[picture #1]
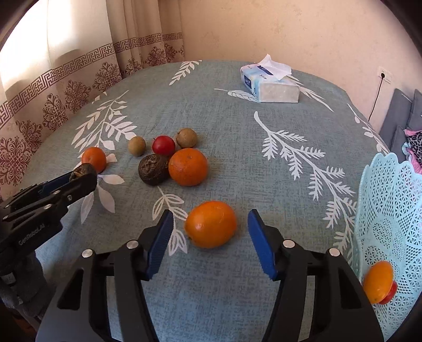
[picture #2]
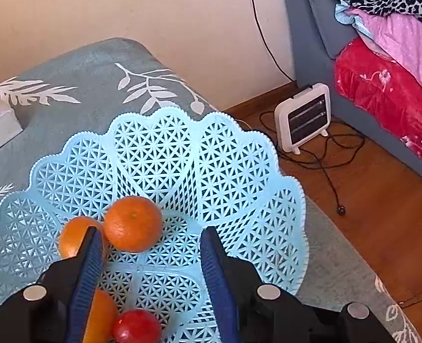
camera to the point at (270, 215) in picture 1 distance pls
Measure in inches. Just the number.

5.6

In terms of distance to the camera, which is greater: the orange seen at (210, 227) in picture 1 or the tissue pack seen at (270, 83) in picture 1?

tissue pack

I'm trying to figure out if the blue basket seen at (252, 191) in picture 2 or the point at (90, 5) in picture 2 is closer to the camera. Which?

blue basket seen at (252, 191) in picture 2

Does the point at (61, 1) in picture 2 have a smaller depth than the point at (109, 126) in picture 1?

no

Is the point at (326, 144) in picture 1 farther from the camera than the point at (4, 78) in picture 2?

no

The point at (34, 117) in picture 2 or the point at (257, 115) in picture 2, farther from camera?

point at (257, 115) in picture 2

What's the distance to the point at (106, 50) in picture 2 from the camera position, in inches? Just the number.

20.1

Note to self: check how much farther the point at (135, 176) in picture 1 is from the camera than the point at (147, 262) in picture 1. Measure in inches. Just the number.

4.7

